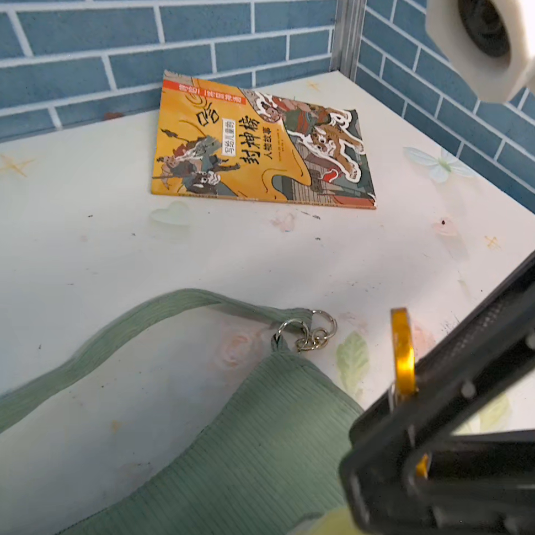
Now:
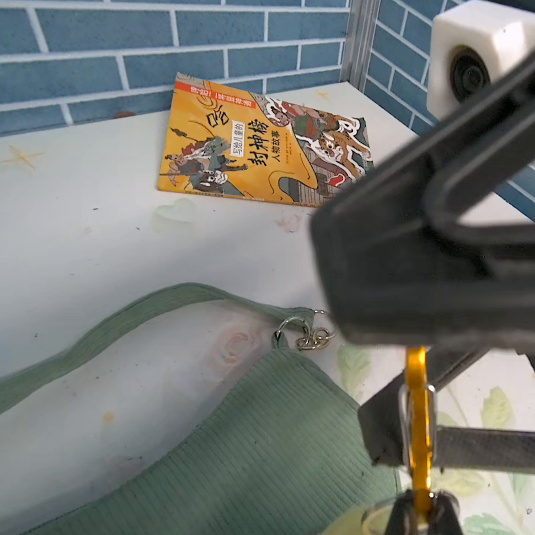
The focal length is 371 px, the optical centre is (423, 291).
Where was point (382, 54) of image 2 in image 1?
[372, 41]
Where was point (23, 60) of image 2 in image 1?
[8, 65]
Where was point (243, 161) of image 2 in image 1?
[235, 160]
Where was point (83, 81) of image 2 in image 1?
[69, 83]
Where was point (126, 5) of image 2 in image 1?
[108, 4]
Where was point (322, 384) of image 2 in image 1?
[321, 385]
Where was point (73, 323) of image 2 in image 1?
[75, 334]
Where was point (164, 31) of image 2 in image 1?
[149, 27]
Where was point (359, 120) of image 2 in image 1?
[351, 112]
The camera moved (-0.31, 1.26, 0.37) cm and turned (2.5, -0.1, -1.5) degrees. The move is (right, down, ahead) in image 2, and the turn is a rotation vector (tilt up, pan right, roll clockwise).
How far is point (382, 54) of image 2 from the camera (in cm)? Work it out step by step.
Same point in image 1: (372, 41)
Lens distortion: small, but non-square pixels can throw off triangulation
Depth by eye ≈ 63.3 cm
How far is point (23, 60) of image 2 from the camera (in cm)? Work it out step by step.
Same point in image 1: (8, 65)
Lens distortion: small, but non-square pixels can throw off triangulation
Depth by eye ≈ 34.3 cm
